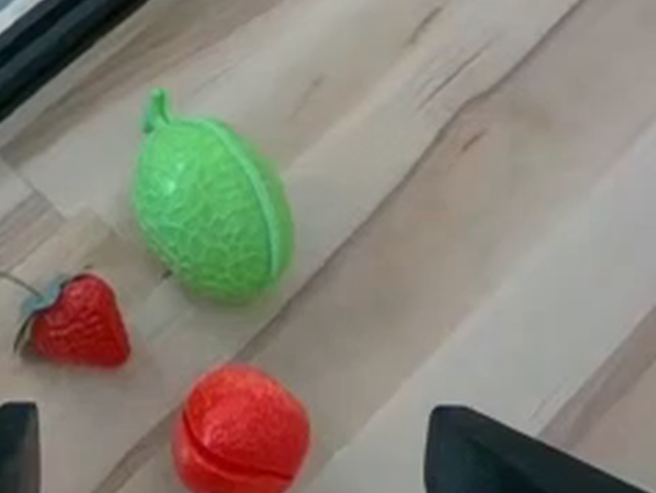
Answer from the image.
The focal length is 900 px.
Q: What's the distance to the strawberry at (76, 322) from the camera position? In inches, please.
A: Estimated at 11.4 inches.
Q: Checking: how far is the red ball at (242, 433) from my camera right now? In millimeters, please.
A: Somewhere near 272 millimeters.
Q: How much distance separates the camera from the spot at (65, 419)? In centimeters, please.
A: Somewhere near 30.3 centimeters.
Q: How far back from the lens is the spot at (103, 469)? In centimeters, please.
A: Close to 29.9 centimeters.
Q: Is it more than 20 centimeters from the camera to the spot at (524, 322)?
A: Yes
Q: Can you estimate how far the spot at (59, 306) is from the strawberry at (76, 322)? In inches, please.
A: approx 0.3 inches
